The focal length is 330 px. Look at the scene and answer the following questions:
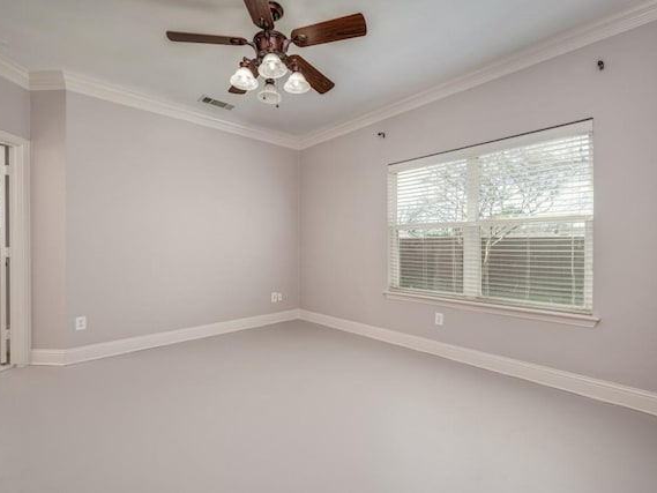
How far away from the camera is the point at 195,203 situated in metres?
3.95

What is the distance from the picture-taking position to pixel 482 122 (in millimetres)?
3136

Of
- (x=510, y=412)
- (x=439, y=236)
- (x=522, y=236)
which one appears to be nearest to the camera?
(x=510, y=412)

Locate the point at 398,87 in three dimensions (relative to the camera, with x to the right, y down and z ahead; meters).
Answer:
(0.72, -1.64, 3.39)

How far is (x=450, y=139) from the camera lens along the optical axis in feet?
11.0

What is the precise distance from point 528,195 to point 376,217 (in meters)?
1.63

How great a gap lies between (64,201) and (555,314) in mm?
4481

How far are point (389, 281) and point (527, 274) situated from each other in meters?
1.44

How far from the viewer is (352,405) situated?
2.36m

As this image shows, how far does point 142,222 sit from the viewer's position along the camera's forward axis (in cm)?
353

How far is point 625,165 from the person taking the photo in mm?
2418

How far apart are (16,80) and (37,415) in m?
2.90

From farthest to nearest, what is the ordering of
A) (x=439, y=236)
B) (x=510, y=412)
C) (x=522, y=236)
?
(x=439, y=236), (x=522, y=236), (x=510, y=412)

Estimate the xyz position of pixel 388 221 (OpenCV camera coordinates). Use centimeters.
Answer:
(71, -30, 394)

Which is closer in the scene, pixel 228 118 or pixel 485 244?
pixel 485 244

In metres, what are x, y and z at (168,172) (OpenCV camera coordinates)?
(-1.86, -0.86, 3.72)

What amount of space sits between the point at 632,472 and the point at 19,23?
4.79 metres

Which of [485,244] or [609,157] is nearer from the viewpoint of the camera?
[609,157]

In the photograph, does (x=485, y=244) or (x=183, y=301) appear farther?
(x=183, y=301)

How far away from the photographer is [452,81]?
3260 mm

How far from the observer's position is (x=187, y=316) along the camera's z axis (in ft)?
12.8

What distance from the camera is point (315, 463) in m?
1.73

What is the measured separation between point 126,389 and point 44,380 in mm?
805
